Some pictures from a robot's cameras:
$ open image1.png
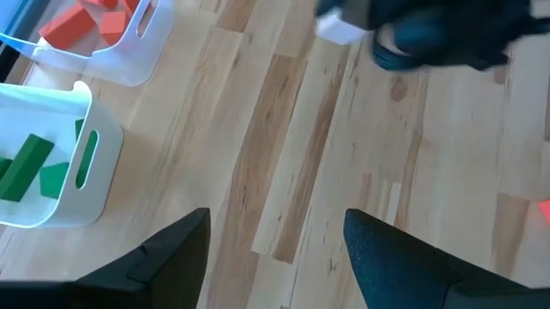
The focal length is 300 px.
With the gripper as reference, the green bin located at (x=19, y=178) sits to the left.
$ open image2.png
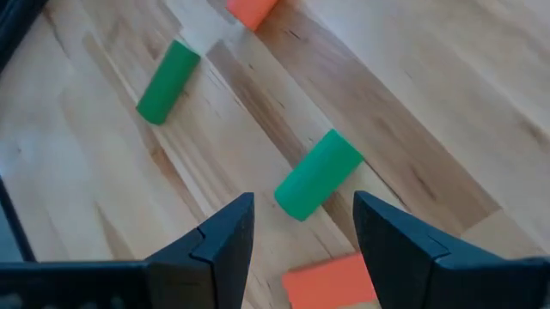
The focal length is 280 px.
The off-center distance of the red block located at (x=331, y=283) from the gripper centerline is 2.5 centimeters right.
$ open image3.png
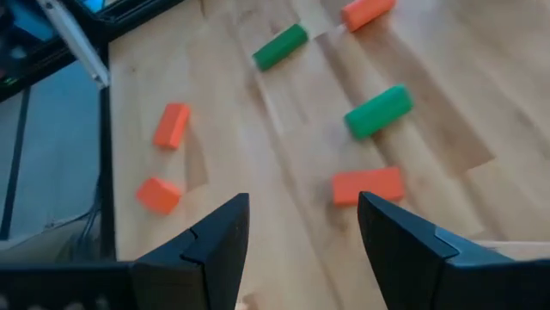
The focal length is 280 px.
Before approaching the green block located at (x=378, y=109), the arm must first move 8.6 centimeters right and 0.2 centimeters up.
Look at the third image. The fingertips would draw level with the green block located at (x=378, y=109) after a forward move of 17.4 centimeters.
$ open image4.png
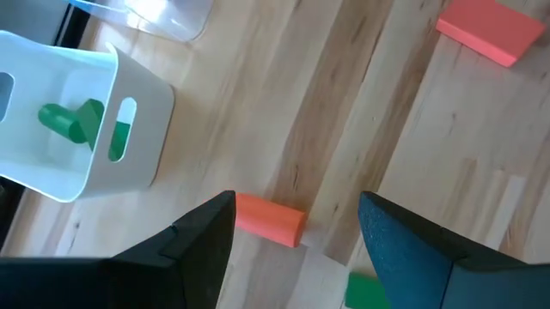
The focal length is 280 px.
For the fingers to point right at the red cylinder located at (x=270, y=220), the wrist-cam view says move down.
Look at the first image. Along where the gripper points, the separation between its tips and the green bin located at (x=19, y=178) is 20.7 centimeters.
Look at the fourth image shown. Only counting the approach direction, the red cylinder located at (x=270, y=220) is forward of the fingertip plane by 9.7 centimeters.
